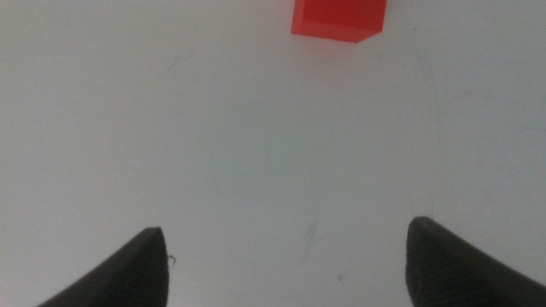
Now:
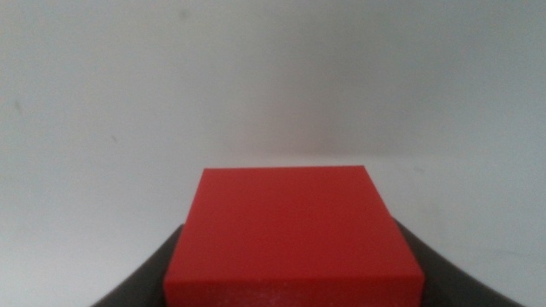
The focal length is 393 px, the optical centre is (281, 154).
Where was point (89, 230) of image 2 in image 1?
[228, 64]
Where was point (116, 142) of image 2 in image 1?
[254, 7]
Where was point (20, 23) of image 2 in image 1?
out of view
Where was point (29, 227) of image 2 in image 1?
[192, 60]
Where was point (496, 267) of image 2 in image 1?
[465, 105]
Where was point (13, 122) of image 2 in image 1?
out of view
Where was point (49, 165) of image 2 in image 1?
[214, 20]
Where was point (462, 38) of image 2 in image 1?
out of view
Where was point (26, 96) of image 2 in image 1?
out of view
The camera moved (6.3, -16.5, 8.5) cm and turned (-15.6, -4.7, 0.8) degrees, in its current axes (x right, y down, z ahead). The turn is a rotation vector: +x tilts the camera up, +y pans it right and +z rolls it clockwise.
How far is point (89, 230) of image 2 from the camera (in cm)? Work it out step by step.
In image 1: (228, 64)
Lens distortion: small
Corrected for the turn = (228, 64) rotated by (15.6, 4.7, -0.8) degrees = (255, -57)
Shift in y = -57 - 230 = -287 px
Pixels from centre = -57 - 154 = -211 px
Depth = (focal length * move down - pixels from centre * move ahead) / shift = (393 * (-16.5) - (-211) * 8.5) / (-287) = (-6484.5 - (-1793.5)) / (-287) = -4691 / (-287) = 16.3 cm
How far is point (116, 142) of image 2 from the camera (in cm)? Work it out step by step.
In image 1: (254, 7)
Lens distortion: small
Corrected for the turn = (254, 7) rotated by (15.6, 4.7, -0.8) degrees = (282, -132)
Shift in y = -132 - 142 = -274 px
Pixels from centre = -132 - 154 = -286 px
Depth = (focal length * move down - pixels from centre * move ahead) / shift = (393 * (-16.5) - (-286) * 8.5) / (-274) = (-6484.5 - (-2431)) / (-274) = -4053.5 / (-274) = 14.8 cm
